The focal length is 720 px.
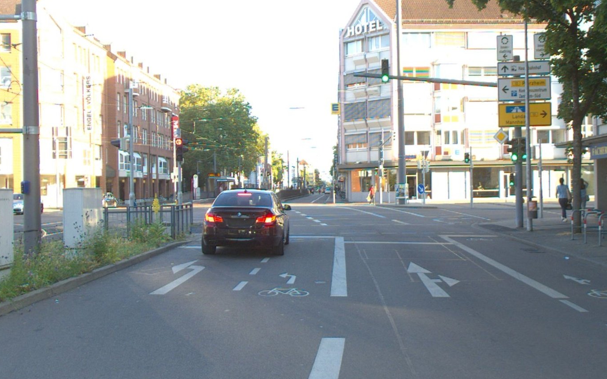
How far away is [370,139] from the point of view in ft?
234

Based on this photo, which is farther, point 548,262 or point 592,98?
point 592,98

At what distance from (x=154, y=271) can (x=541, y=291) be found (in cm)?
690

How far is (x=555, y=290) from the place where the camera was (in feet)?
37.3

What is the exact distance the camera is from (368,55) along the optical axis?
71.1 metres

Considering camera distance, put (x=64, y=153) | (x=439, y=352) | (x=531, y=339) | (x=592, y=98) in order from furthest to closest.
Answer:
(x=64, y=153)
(x=592, y=98)
(x=531, y=339)
(x=439, y=352)

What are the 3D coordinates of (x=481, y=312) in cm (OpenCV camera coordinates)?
(236, 156, 947)

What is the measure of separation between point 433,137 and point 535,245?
51.1m

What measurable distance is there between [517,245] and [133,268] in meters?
10.7

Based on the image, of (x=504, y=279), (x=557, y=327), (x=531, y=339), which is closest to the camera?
(x=531, y=339)

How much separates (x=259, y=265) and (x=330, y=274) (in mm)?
2087

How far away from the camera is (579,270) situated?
1402 centimetres

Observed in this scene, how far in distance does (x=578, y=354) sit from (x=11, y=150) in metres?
69.8

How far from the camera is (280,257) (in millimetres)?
16213

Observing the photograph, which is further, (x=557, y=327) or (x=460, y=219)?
(x=460, y=219)

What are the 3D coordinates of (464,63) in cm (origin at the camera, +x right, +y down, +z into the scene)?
(1572, -1169, 6973)

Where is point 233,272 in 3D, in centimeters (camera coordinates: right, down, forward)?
(-132, 148, 1361)

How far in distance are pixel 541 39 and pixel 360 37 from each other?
4686 cm

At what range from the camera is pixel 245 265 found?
14778 millimetres

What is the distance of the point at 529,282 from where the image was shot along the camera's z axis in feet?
40.7

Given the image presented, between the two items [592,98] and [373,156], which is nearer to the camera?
[592,98]

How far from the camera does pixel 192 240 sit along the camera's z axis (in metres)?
20.4

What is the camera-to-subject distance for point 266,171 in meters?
76.0
